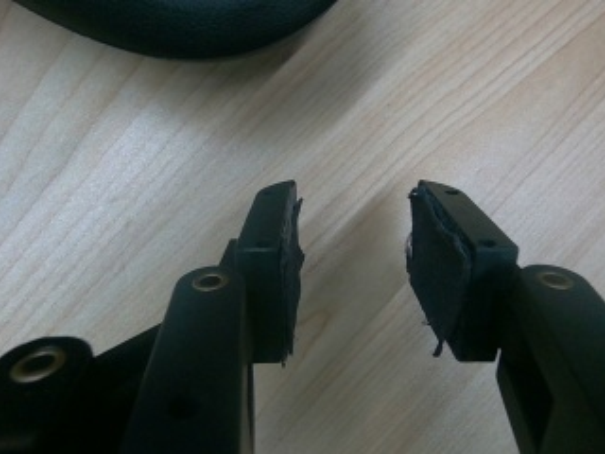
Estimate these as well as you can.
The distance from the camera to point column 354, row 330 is 11.6 cm.
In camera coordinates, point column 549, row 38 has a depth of 12.2 cm.
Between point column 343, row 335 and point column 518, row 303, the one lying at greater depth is point column 343, row 335.
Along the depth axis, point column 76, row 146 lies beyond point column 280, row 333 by 4.2 cm.
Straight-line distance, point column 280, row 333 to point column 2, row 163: 10.0 cm.
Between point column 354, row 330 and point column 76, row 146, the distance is 9.6 cm.
